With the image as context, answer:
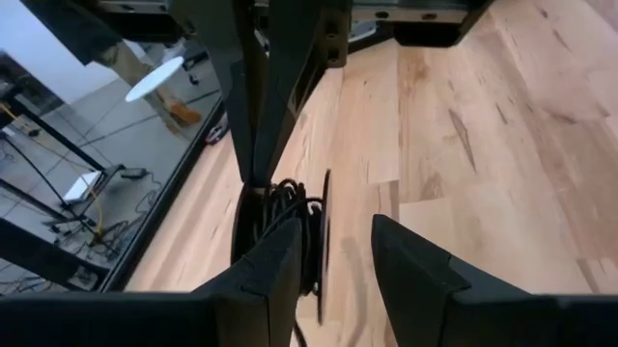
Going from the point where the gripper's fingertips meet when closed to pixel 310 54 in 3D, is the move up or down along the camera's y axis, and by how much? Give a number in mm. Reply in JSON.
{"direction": "up", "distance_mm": 68}

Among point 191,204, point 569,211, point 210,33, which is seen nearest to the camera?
point 210,33

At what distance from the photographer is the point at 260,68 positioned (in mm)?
143

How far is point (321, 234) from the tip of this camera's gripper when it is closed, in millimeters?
24

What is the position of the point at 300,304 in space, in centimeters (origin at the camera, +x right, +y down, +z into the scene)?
(-1.0, 11.4, 28.0)

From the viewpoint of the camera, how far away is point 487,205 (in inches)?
10.25

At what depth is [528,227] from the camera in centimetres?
23.4

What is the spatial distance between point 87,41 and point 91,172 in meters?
1.129

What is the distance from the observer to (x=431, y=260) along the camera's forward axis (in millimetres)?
71

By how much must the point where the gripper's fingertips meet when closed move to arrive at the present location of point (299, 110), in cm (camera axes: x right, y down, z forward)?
(-1.6, -5.0, 3.6)

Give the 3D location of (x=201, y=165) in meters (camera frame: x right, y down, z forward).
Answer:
(-0.196, -0.020, 0.555)

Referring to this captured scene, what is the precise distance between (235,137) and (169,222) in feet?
1.303

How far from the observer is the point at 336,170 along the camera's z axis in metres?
0.378

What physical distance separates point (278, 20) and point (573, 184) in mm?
255

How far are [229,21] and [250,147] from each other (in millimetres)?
51

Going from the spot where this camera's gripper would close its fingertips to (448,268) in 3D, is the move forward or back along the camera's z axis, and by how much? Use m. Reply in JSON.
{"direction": "back", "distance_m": 0.042}

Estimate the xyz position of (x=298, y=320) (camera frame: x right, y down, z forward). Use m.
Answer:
(-0.011, 0.125, 0.270)

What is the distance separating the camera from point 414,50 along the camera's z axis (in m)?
0.480

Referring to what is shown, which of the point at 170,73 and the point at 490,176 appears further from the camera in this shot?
the point at 170,73

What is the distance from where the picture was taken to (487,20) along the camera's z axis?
44.3cm

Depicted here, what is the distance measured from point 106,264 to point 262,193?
7.710 ft

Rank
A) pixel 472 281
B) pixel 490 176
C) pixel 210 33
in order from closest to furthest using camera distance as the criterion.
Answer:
pixel 472 281 → pixel 210 33 → pixel 490 176

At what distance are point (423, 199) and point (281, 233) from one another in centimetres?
23.7

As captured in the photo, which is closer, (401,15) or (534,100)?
(401,15)

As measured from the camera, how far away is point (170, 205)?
19.91 inches

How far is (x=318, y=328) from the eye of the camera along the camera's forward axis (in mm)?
258

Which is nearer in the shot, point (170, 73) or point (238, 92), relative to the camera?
point (238, 92)
